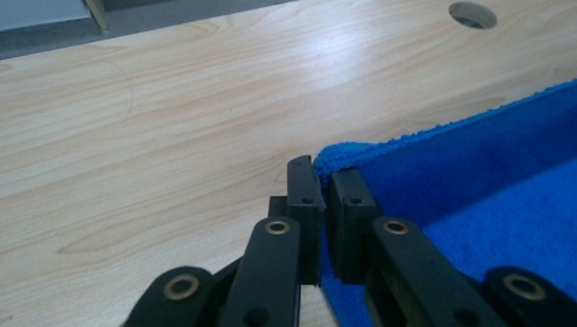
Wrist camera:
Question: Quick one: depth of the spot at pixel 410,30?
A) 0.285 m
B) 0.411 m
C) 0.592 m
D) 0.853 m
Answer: A)

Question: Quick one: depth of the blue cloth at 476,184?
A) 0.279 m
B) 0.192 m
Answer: B)

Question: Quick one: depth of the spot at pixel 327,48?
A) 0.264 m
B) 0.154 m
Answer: A)

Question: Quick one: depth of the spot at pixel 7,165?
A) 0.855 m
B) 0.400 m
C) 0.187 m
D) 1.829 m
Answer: C)

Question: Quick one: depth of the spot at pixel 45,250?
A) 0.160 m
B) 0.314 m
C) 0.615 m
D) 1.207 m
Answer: A)

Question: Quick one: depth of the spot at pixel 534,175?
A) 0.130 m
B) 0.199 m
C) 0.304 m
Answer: B)

